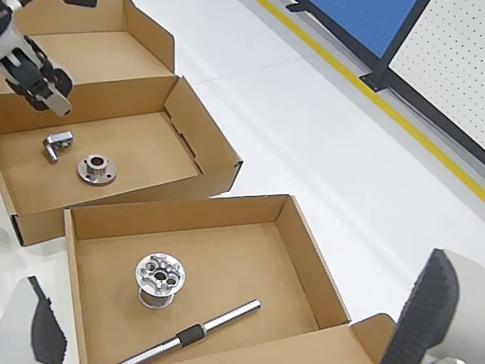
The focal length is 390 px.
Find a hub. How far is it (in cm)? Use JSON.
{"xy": [156, 280], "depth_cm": 45.3}
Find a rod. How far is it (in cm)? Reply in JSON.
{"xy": [182, 335], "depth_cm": 45.3}
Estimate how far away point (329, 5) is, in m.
1.934
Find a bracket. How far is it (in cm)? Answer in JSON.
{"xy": [54, 144], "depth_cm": 54.8}
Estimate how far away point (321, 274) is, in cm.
51.5
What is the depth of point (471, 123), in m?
1.708
